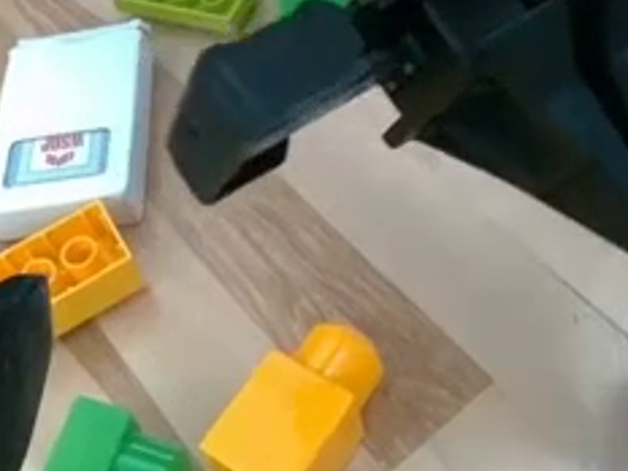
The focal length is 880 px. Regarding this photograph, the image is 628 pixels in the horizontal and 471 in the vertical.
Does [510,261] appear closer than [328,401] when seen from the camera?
No

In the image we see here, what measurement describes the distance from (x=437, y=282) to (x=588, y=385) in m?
0.061

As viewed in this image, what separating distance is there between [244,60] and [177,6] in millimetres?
240

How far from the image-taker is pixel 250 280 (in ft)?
1.074

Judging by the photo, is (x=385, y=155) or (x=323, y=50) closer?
(x=323, y=50)

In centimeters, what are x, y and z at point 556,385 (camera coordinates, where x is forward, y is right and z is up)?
(29.0, 7.8, -4.8)

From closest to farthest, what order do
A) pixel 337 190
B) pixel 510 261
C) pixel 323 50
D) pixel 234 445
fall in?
1. pixel 323 50
2. pixel 234 445
3. pixel 510 261
4. pixel 337 190

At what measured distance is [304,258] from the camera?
1.080ft

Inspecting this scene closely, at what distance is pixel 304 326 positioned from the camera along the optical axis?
1.031ft

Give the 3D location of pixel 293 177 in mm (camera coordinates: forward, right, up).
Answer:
(351, -8, 24)

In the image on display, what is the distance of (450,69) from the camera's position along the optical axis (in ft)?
0.670

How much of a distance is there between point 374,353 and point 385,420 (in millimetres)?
24

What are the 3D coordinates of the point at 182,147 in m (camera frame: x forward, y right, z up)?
(0.200, -0.030, 0.020)

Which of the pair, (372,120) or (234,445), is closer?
(234,445)

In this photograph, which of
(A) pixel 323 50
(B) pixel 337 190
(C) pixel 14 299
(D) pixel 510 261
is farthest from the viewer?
(B) pixel 337 190

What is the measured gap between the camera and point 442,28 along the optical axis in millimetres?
200

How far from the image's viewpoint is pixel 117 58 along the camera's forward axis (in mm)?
376

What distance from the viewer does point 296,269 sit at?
32.8 centimetres

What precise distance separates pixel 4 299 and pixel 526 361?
0.226m

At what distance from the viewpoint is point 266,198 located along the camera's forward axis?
0.347m

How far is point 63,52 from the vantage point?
38.3 cm

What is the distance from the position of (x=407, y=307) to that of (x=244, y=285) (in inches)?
2.36

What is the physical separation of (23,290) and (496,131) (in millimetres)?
159
